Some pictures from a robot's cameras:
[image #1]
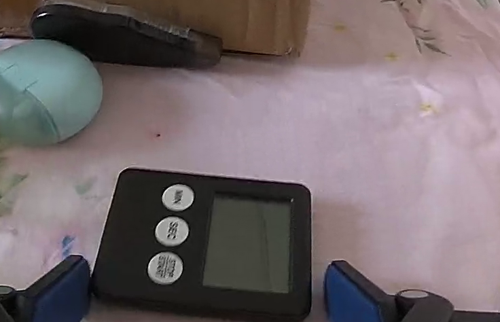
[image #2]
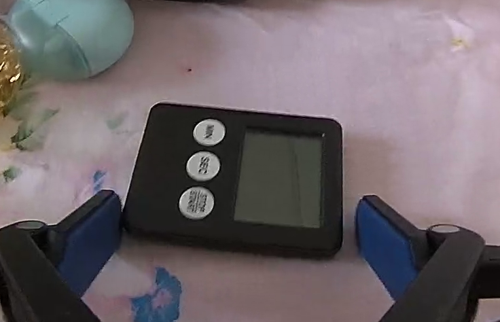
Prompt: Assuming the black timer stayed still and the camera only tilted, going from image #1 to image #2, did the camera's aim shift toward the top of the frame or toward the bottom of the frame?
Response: toward the bottom of the frame

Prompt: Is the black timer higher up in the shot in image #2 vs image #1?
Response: yes

